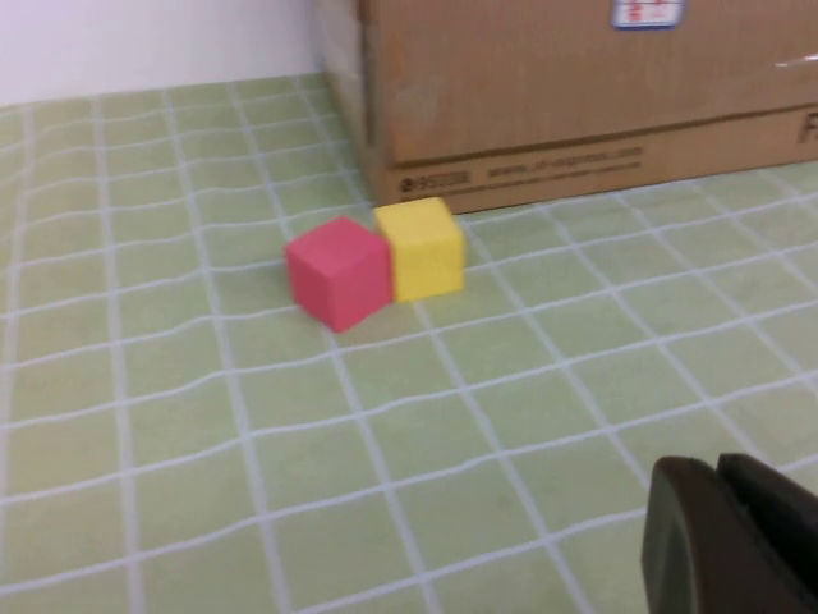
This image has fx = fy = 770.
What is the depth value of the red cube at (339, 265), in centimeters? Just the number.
35.8

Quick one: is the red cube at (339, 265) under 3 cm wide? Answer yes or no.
no

